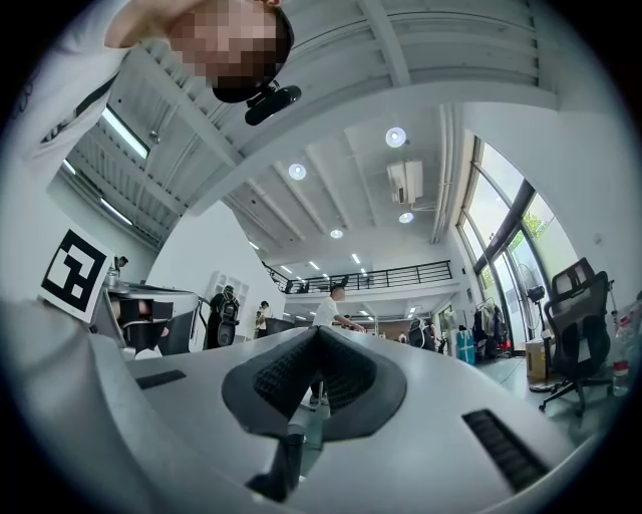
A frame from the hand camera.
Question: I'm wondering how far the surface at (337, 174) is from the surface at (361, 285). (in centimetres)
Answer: 474.2 cm.

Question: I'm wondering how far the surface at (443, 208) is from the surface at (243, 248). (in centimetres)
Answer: 654.2 cm.

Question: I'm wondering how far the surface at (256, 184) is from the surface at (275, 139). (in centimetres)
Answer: 531.3 cm.

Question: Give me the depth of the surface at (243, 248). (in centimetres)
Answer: 401.7 cm.

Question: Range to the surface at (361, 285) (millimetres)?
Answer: 6601 mm.

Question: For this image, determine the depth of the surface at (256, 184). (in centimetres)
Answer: 570.8 cm.

